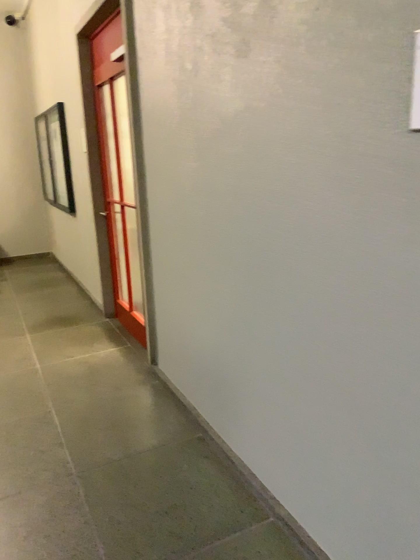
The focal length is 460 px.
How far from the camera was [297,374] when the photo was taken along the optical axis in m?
1.67

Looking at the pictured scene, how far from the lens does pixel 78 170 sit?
4625 mm

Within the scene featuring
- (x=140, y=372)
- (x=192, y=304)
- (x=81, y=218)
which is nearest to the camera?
(x=192, y=304)

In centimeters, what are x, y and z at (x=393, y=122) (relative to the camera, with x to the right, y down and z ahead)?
(45, -37, 113)

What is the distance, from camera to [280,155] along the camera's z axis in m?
1.57

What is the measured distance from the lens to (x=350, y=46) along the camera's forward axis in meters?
1.22

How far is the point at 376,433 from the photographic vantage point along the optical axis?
52.7 inches

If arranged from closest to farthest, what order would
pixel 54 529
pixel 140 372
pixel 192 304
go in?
pixel 54 529 → pixel 192 304 → pixel 140 372

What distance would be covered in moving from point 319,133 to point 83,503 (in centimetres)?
178

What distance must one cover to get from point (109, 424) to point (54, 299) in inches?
101

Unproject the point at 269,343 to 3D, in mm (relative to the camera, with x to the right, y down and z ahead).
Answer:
(235, 272, 1814)

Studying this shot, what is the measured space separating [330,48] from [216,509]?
178cm

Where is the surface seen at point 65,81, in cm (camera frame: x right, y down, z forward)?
(-147, -198, 477)

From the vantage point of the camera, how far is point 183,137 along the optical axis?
2.26 metres

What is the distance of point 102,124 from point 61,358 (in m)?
1.89

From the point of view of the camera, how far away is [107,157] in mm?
3826

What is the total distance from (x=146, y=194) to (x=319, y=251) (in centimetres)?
161

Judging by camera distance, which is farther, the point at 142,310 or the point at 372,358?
the point at 142,310

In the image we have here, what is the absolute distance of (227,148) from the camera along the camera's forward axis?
6.17ft

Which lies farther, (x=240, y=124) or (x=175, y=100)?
(x=175, y=100)

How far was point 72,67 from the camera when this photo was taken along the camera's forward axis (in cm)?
453

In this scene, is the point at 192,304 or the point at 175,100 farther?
the point at 192,304

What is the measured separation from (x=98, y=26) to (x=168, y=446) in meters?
3.09
